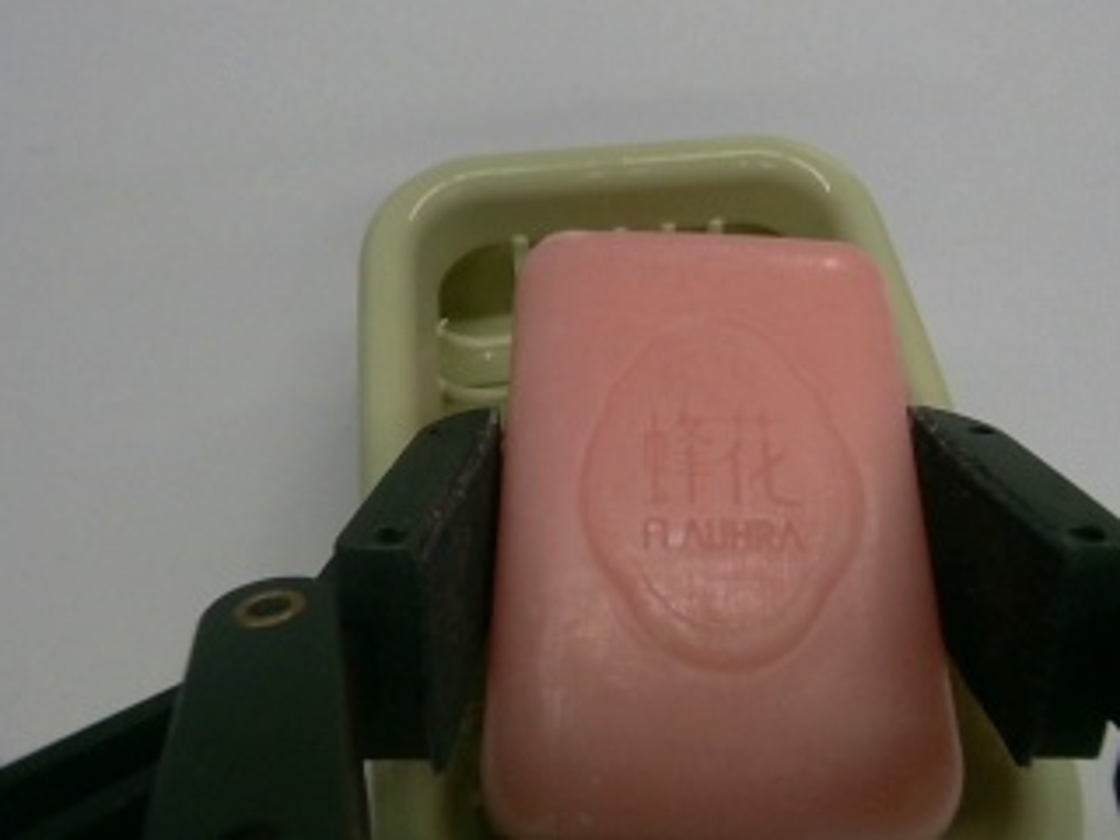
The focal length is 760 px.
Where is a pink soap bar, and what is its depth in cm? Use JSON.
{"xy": [719, 705], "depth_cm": 7.4}
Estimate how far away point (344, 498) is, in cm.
13.4
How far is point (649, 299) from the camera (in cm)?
9.1
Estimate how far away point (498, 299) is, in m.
0.14
